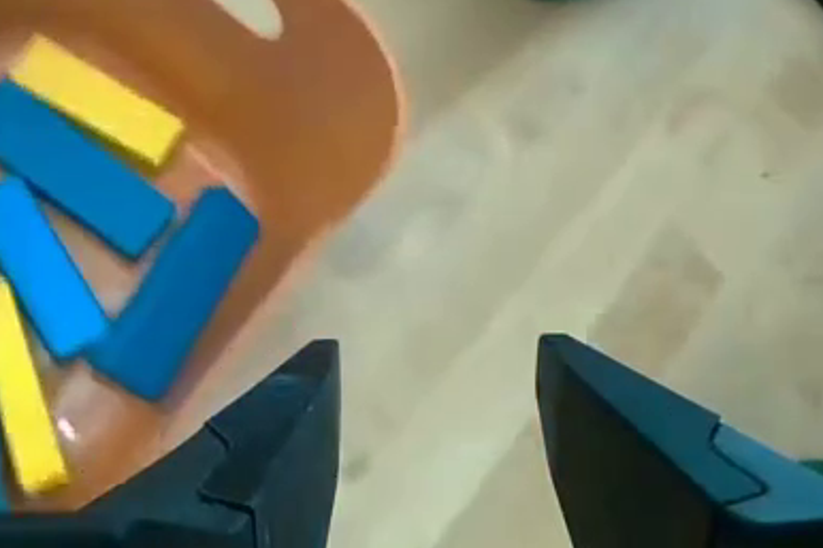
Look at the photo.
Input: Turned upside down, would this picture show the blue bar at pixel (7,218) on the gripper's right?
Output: yes
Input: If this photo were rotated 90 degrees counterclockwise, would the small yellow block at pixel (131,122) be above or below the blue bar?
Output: above
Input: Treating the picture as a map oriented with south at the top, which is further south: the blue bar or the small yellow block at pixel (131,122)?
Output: the small yellow block
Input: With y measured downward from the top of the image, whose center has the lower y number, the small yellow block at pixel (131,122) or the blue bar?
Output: the small yellow block
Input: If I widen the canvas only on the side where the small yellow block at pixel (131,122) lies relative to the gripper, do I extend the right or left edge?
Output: left
